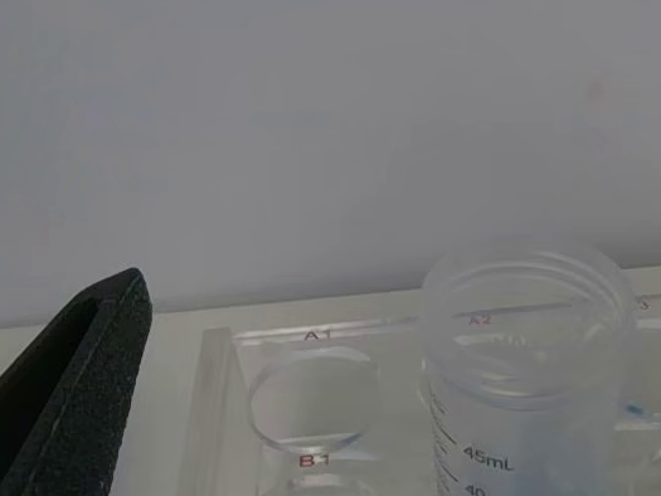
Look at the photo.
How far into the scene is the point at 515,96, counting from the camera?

27.5 cm.

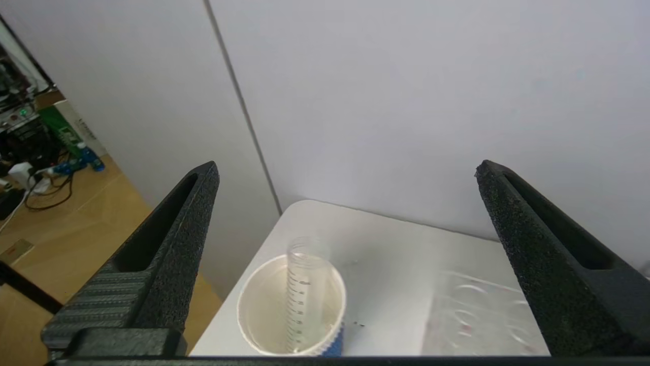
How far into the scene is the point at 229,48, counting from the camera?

34.2 cm.

